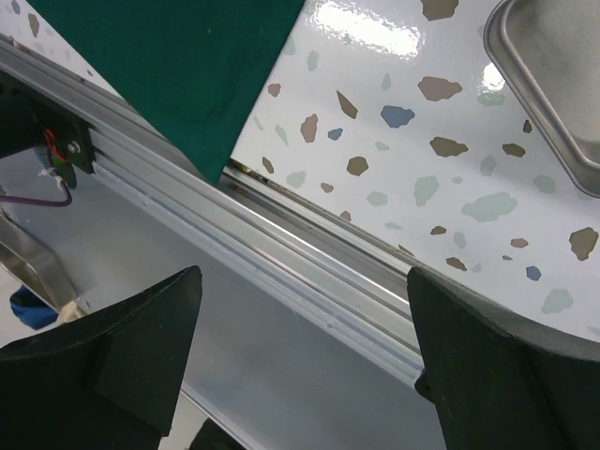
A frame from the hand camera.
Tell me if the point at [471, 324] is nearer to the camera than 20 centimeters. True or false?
true
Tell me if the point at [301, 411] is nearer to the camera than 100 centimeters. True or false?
true
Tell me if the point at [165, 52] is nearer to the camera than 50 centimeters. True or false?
true
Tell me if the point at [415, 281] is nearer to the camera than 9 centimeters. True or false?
false
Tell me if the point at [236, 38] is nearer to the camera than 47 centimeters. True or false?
true
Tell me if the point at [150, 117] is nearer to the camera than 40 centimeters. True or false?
true
